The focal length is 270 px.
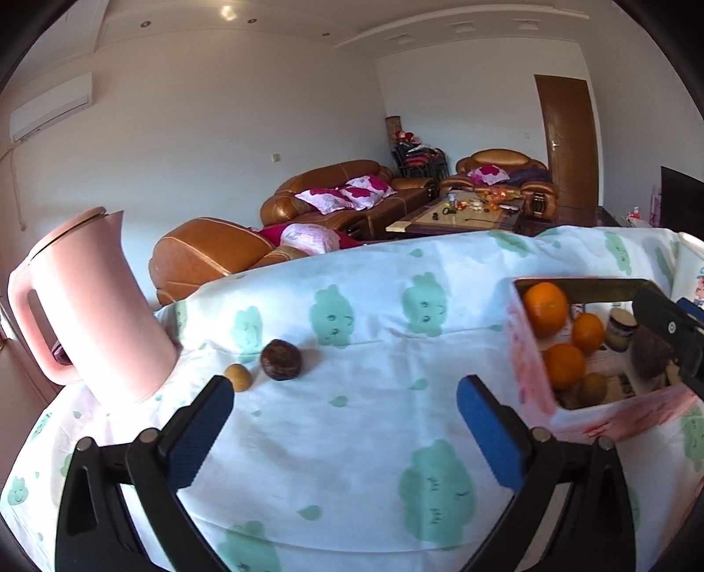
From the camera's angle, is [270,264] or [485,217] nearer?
[270,264]

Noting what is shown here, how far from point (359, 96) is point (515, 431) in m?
4.48

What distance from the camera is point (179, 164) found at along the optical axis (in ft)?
5.73

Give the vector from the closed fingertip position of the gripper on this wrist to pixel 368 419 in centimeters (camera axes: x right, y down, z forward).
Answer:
(1.8, 5.0, 4.9)

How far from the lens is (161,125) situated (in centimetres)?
149.3

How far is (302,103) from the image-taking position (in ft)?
8.35

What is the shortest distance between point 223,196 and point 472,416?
101.01 inches

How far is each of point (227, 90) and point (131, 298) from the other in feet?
9.03

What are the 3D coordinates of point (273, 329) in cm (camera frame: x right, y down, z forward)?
(-7.4, 3.0, 27.6)

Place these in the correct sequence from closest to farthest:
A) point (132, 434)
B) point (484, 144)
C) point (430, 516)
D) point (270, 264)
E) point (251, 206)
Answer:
point (430, 516)
point (132, 434)
point (270, 264)
point (251, 206)
point (484, 144)

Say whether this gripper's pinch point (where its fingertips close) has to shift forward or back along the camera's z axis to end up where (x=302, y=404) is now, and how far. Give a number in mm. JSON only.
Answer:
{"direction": "forward", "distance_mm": 73}

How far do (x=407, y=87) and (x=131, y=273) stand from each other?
482.3 centimetres

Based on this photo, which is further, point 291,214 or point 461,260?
point 291,214

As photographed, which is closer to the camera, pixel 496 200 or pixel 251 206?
pixel 496 200

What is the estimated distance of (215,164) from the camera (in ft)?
6.57

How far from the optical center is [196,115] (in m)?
1.71

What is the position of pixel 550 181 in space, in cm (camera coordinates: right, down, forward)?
(264.7, -153.0, 243.2)

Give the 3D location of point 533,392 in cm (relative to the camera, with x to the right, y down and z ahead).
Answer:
(11.9, 5.8, 13.2)

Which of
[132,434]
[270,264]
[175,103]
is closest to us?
[132,434]

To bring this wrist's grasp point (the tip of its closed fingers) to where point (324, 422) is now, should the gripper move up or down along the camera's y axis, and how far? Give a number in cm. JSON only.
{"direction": "down", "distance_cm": 5.5}

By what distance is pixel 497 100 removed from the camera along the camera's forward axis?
8.754 ft

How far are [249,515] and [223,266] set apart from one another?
1002 millimetres

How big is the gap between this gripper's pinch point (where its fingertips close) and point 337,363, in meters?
0.11

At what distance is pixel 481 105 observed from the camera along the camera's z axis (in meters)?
2.86

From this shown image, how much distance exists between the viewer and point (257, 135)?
7.374 ft

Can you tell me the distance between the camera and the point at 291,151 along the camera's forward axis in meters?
2.62

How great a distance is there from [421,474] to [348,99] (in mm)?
4212
